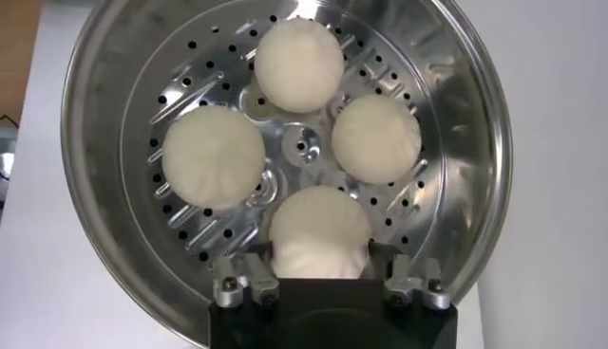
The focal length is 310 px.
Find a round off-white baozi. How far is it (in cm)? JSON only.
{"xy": [214, 156], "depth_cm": 21.5}
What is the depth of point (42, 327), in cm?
33.1
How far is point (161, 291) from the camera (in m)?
0.178
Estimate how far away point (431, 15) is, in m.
0.255
